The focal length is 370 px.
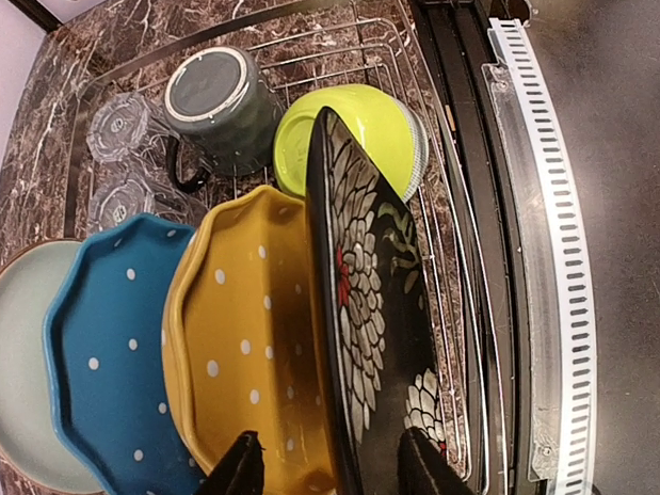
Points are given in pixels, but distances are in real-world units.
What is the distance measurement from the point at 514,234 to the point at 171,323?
0.281 m

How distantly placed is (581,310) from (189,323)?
1.020 feet

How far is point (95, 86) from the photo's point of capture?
1.421ft

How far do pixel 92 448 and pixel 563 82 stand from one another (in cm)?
49.7

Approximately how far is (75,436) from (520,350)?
1.065 ft

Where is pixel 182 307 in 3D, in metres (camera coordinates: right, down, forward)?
(-0.060, 0.025, 0.140)

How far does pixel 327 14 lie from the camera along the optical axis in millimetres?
376

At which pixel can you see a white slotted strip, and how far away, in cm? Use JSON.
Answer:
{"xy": [567, 240], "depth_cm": 28.2}

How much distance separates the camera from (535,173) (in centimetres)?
29.8

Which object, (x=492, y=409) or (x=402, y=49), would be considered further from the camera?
(x=402, y=49)

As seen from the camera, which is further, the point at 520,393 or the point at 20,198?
the point at 20,198

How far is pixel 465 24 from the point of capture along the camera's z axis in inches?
13.40

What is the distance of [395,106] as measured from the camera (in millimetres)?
237

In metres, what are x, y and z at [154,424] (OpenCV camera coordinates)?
(-0.113, 0.114, 0.198)

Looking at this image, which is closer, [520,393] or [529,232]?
[520,393]

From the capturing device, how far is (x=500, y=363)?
0.278 meters

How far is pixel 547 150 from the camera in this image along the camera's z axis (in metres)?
0.299

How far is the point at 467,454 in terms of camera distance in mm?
266
